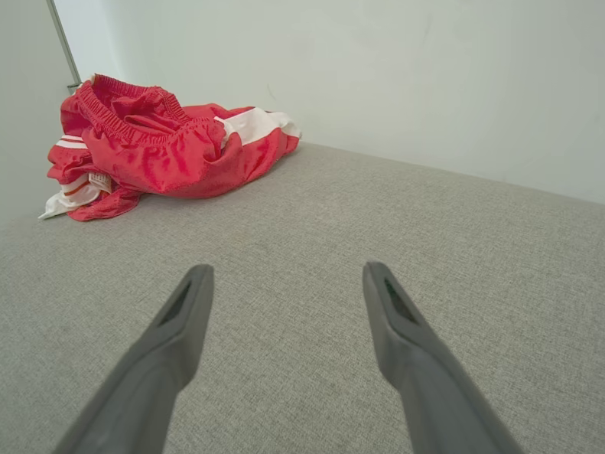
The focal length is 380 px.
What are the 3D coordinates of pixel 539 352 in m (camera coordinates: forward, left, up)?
(0.198, -0.131, -0.069)

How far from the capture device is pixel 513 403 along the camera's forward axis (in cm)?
17.5

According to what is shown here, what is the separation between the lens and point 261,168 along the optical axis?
42.7 centimetres

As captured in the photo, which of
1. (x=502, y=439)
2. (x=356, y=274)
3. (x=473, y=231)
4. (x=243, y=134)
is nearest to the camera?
(x=502, y=439)

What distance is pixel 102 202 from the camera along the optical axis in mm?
385

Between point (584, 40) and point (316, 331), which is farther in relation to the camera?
point (584, 40)

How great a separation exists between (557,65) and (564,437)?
1.606ft

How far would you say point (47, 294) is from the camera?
0.301 metres

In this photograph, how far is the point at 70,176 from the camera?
387 mm

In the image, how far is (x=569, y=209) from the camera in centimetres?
34.0

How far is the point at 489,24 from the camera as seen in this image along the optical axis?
0.518 meters

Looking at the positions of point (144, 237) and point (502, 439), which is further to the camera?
point (144, 237)

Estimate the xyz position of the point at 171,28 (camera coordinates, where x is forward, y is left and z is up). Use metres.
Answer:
(0.916, 0.309, 0.465)

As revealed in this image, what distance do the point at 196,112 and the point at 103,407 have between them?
0.457m

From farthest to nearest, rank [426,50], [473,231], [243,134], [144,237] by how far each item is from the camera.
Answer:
1. [426,50]
2. [243,134]
3. [144,237]
4. [473,231]

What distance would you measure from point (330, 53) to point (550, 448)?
665 mm

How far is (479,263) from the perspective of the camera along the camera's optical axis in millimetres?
266

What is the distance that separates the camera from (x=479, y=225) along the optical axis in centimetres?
31.1

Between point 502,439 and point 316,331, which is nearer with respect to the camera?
point 502,439

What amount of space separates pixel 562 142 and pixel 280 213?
0.421 meters

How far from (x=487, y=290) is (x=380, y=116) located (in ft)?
1.591

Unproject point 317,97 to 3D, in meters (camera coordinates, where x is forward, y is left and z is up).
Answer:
(0.735, -0.028, 0.244)

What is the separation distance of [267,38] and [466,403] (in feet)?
2.631
